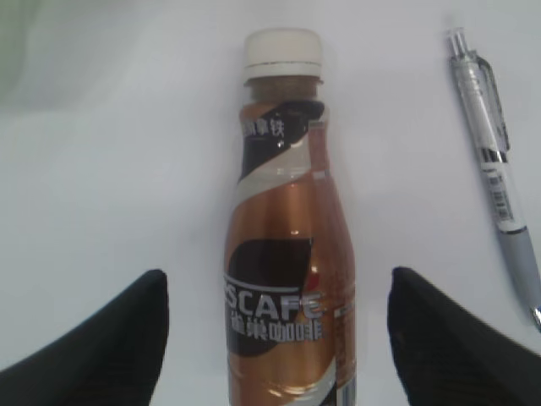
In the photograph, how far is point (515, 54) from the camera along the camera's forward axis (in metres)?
0.191

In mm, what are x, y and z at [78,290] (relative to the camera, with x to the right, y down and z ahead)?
(-104, 55, 226)

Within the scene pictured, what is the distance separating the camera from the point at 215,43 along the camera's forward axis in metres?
0.200

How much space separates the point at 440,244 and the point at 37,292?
21.4 centimetres

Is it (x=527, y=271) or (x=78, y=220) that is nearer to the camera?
(x=527, y=271)

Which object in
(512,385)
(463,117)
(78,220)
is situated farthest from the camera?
(78,220)

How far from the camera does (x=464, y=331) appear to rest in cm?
8.4

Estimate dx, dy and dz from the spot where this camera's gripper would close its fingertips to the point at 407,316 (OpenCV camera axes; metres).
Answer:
(0.032, 0.000, -0.017)

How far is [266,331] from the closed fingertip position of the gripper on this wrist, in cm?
4.8

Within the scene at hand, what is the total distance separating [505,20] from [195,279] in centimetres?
19.3

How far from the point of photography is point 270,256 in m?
0.160

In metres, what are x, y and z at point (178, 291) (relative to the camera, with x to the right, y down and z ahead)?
(-0.049, 0.054, 0.222)

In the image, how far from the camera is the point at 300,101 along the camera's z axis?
0.162 meters

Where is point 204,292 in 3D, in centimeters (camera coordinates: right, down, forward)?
(-3.5, 5.5, 22.1)

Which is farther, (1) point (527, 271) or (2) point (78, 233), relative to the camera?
(2) point (78, 233)

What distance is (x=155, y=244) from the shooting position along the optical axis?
219 mm

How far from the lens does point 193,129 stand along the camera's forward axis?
0.208 meters

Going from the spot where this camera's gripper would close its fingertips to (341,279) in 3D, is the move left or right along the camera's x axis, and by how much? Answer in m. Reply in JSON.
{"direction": "right", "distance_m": 0.026}

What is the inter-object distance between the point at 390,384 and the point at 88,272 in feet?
0.562

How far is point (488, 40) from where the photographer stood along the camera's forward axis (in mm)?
191

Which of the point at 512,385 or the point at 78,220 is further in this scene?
the point at 78,220

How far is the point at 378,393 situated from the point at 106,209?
0.571 ft

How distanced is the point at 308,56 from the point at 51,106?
0.135 metres

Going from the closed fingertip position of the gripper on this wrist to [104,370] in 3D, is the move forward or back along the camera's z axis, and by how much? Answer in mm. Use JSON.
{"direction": "back", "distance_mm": 41}

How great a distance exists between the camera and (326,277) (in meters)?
0.162

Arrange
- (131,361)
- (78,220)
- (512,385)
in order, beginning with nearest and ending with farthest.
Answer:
(512,385) < (131,361) < (78,220)

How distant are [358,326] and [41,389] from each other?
179mm
